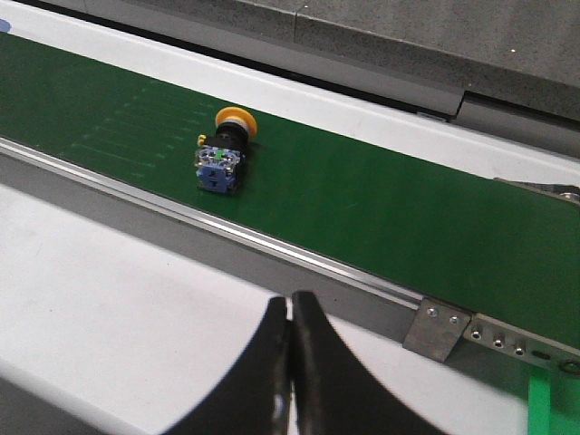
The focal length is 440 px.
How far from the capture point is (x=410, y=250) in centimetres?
32.4

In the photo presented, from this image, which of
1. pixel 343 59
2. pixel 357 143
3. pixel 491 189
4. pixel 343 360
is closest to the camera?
pixel 343 360

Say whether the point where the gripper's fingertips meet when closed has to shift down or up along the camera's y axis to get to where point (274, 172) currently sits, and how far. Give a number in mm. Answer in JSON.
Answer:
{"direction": "up", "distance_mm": 62}

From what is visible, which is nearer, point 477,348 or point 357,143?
point 477,348

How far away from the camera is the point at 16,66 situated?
0.461 meters

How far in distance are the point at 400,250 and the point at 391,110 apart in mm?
257

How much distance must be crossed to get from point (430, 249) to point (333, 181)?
94 mm

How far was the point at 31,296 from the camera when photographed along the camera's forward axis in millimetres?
371

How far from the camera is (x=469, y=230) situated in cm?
33.8

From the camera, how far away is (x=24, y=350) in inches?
13.38

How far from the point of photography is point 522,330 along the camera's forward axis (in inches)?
11.19

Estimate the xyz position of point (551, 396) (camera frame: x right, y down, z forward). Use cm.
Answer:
(18.3, 13.4, 31.8)

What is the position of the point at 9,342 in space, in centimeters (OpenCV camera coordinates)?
(-21.8, 10.3, 34.3)

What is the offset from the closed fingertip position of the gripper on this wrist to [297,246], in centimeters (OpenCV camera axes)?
(0.2, -0.4, 20.7)

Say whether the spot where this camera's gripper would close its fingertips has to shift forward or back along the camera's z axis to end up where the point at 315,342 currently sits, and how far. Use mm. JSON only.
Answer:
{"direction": "back", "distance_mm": 30}

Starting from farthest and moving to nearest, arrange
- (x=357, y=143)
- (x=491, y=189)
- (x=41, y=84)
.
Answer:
(x=41, y=84), (x=357, y=143), (x=491, y=189)

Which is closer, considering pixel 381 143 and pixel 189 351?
pixel 189 351

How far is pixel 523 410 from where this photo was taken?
1.050ft

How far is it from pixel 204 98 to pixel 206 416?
40.0cm

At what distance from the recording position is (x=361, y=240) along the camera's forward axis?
328 millimetres

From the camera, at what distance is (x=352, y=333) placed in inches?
14.14

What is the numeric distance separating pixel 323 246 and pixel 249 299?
3.67 inches

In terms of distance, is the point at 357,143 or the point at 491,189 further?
the point at 357,143

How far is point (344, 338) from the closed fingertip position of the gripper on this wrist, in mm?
253

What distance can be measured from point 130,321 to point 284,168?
176 mm

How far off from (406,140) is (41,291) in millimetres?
391

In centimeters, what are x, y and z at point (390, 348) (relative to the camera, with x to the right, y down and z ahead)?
(7.6, 11.0, 35.2)
